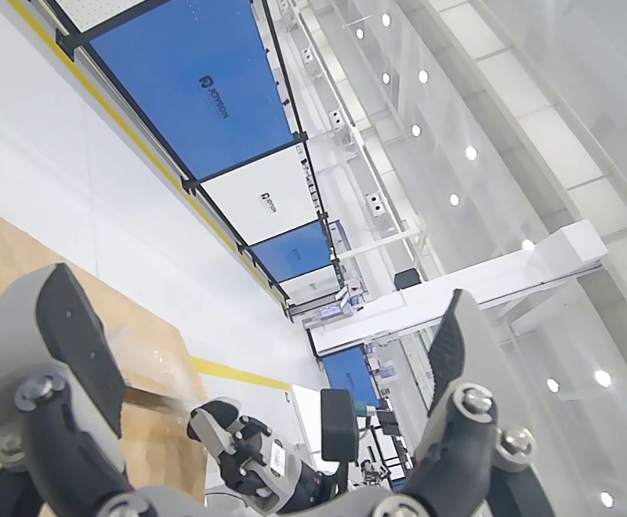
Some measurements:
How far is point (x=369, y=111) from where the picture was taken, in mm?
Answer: Approximately 10871 millimeters.
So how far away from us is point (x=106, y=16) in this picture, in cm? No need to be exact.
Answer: It's roughly 191 centimeters from the lens.
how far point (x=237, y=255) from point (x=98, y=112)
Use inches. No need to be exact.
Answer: Around 100 inches, point to point.
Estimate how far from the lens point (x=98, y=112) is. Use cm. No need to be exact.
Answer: That's 209 centimeters.
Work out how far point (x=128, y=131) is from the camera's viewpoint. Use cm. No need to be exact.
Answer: 243 centimeters.
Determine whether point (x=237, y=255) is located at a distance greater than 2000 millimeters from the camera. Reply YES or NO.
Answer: YES
